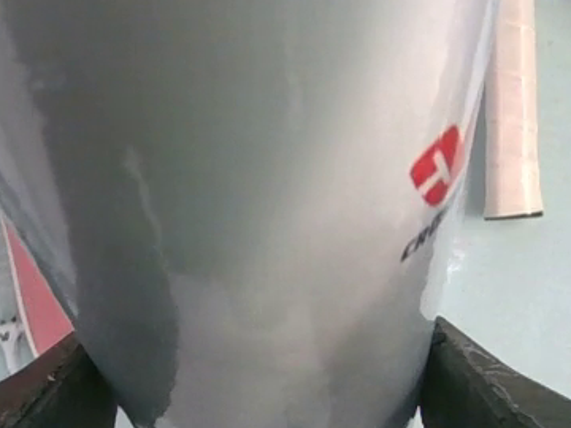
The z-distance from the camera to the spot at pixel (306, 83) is 6.3 cm.
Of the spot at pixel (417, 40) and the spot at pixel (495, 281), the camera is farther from the spot at pixel (495, 281).
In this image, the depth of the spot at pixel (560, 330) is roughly 36.9 cm.
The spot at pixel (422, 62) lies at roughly 6.9 cm from the camera.
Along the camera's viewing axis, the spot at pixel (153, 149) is 6.6 cm out.
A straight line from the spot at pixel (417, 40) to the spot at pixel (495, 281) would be 33.2 cm long.
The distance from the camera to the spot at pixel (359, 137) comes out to 7.0 cm.
